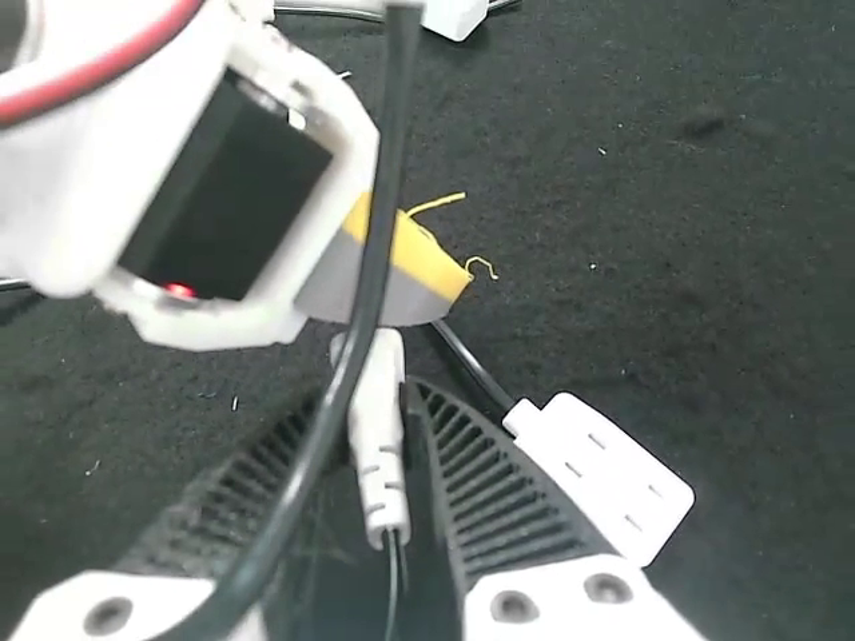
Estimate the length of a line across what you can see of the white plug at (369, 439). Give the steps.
True size ≈ 1.0 cm
Edge pixels: (348, 440), (402, 438)
Size in pixels = sqrt((402 - 348)^2 + (440 - 438)^2) = 54 px
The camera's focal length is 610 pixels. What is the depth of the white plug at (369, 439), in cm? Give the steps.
Distance = focal length * true size / size in pixels = 610 * 1.0 / 54 = 11.3 cm
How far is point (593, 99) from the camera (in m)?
0.290
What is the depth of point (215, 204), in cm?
8.8
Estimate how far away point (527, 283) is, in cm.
23.2
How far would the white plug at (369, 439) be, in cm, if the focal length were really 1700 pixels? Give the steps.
Distance = focal length * true size / size in pixels = 1700 * 1.0 / 54 = 31.5 cm
